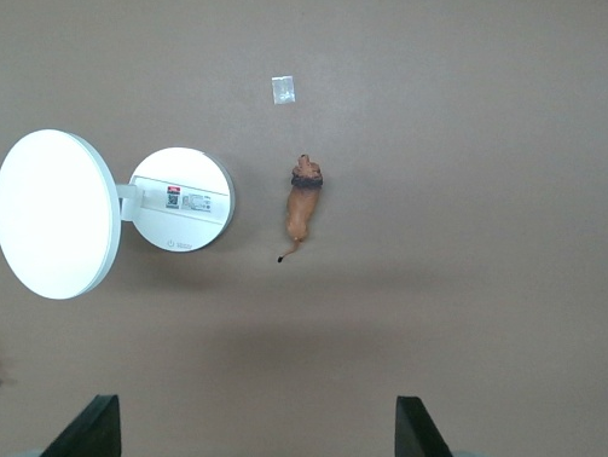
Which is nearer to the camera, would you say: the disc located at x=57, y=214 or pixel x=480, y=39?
disc located at x=57, y=214
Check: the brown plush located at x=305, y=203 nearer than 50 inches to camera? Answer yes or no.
yes
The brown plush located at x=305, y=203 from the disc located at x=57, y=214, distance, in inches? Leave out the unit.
9.9
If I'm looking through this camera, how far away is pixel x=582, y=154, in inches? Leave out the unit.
21.6
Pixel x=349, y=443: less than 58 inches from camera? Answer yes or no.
yes
